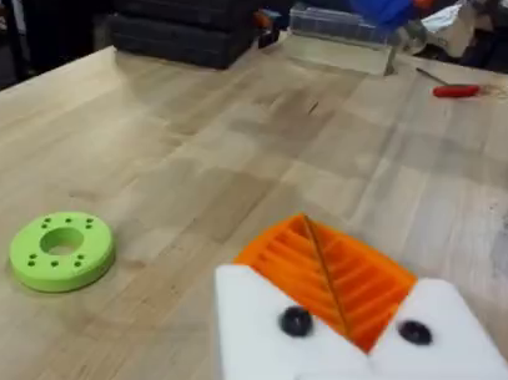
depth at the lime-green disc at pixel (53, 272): 37.1 centimeters
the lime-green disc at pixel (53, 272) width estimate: 8.6 centimeters
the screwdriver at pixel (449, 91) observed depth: 72.2 centimeters
